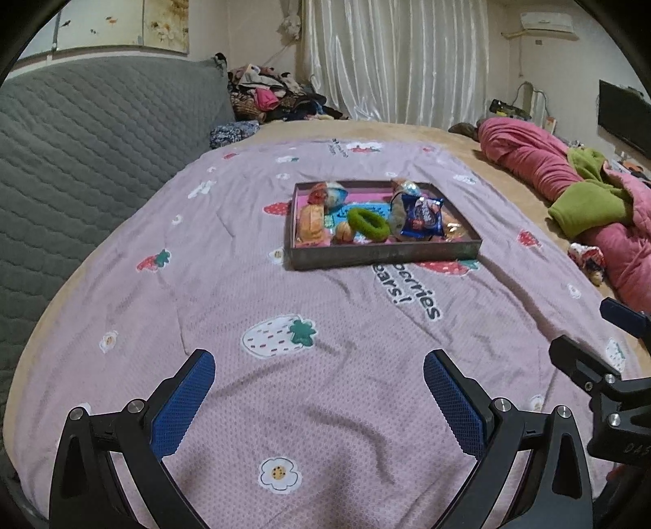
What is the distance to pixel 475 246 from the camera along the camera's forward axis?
0.346 m

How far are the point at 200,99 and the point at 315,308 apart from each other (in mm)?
1299

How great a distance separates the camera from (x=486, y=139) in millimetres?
768

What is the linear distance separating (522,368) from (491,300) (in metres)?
0.104

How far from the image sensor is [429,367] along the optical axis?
0.346 feet

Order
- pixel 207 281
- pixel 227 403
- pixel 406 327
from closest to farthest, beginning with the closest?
pixel 227 403
pixel 406 327
pixel 207 281

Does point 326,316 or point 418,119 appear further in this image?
point 418,119

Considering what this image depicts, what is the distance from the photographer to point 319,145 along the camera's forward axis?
0.801 metres

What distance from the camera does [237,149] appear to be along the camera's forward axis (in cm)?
82.8

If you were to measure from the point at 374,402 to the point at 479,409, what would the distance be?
0.150 meters

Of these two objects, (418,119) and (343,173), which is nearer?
(343,173)

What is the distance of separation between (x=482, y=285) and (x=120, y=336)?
0.483 metres

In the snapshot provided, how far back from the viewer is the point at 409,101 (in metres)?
2.081

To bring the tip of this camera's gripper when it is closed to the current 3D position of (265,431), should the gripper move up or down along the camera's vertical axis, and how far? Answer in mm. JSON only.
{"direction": "down", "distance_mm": 92}

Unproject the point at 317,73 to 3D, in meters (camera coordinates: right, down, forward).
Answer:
(-0.042, -2.031, 1.869)

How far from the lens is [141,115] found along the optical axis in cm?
54.2

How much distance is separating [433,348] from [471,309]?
0.275ft

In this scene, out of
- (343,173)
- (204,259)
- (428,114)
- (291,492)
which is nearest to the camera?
(291,492)

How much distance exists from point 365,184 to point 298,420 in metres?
0.464

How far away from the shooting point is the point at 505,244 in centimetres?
37.0

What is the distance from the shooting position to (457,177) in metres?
0.603

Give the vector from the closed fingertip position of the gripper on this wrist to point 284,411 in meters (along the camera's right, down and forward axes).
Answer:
(-0.032, 0.078, 0.062)

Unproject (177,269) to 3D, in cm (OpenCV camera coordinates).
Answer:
(-21.8, -1.4, 33.4)

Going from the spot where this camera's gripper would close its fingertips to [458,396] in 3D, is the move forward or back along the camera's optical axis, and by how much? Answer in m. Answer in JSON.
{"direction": "back", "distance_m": 0.056}

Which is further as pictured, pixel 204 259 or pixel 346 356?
pixel 204 259

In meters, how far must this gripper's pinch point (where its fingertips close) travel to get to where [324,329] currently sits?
0.135

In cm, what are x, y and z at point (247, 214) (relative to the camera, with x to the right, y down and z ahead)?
(-14.2, -12.4, 45.8)
